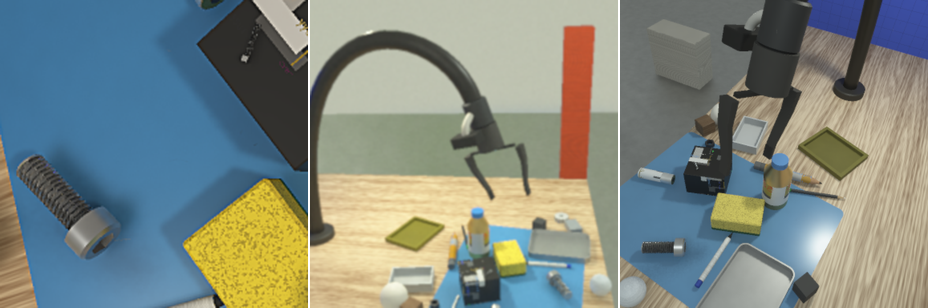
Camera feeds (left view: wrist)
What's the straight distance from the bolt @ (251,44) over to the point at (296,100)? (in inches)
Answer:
1.3 inches
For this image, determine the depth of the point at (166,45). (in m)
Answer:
0.336 meters
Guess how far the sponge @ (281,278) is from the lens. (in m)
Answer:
0.265 meters
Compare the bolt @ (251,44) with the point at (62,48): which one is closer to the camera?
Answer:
The bolt @ (251,44)
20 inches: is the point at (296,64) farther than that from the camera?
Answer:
No
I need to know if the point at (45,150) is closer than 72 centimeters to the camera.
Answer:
Yes
